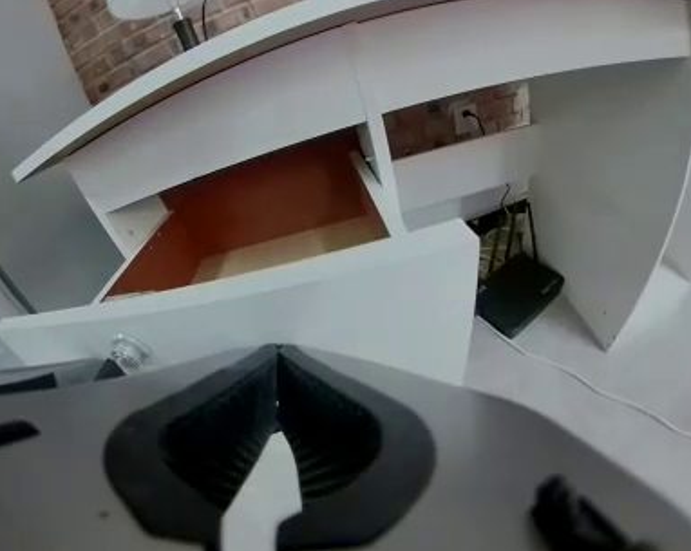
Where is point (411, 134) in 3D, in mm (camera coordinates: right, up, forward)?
(220, 419, 777)

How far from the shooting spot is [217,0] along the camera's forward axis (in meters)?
0.42

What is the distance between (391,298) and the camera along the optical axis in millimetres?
110

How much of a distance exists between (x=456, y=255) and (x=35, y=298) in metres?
0.60

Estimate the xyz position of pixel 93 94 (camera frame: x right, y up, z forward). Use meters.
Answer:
(-0.739, 0.514, 0.469)

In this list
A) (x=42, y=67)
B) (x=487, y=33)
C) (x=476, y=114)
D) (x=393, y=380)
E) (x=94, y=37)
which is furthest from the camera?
(x=476, y=114)

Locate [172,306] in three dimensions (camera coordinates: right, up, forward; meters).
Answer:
(-0.074, -0.017, 0.106)

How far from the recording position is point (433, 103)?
2.380 feet

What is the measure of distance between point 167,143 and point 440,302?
24.5cm

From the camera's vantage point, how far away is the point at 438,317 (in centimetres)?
11.6

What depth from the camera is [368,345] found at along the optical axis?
12.0 cm

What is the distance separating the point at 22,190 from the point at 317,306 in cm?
61.0

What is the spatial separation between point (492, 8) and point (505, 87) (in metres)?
0.81

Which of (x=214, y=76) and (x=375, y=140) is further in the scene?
(x=375, y=140)

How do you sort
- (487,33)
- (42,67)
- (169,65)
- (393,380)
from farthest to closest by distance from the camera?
1. (42,67)
2. (487,33)
3. (169,65)
4. (393,380)

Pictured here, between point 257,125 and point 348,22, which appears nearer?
point 348,22

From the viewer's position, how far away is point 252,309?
4.24 inches

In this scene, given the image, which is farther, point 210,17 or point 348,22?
point 210,17

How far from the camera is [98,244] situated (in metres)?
0.47

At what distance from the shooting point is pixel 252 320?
0.11 m

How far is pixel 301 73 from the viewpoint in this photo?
170mm

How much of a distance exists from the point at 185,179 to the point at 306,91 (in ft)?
0.47

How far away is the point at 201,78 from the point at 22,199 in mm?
488
